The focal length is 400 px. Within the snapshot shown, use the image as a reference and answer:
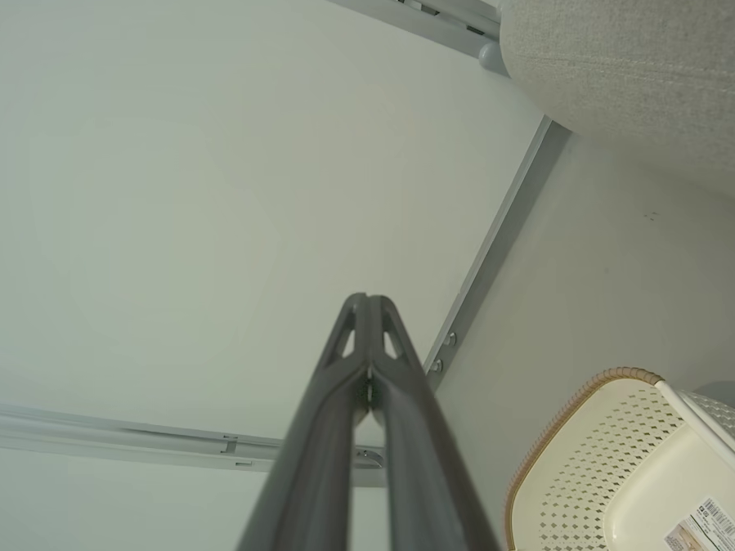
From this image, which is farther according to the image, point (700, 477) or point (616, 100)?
point (700, 477)

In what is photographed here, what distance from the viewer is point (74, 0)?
1.748 feet

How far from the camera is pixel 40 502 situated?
700 millimetres

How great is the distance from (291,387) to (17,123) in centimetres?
72.4

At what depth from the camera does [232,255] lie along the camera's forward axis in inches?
30.13

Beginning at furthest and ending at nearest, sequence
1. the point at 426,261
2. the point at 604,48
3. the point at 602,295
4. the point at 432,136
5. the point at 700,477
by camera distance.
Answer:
the point at 426,261 → the point at 432,136 → the point at 602,295 → the point at 700,477 → the point at 604,48

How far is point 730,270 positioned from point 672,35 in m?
0.37

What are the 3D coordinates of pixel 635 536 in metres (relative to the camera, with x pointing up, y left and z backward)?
(-0.301, -0.309, -0.458)

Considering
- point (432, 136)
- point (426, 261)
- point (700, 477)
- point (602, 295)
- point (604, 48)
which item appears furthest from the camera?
point (426, 261)

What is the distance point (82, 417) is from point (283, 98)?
0.83 meters

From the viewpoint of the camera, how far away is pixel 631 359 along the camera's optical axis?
1.760 feet

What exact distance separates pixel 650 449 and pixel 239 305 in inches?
27.67

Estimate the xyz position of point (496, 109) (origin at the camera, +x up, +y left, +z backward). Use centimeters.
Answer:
(27.9, -21.8, -67.5)

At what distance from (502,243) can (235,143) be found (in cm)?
56.3

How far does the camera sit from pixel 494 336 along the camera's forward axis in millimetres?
841

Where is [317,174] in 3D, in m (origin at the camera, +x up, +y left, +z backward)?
(0.178, 0.087, -0.702)

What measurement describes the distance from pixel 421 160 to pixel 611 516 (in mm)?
577

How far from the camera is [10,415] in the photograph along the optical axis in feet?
2.65

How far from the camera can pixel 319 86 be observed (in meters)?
0.63

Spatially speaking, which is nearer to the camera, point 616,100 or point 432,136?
point 616,100

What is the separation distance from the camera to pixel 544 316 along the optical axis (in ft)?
2.35

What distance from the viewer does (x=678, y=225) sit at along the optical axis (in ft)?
1.68

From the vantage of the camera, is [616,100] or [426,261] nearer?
[616,100]
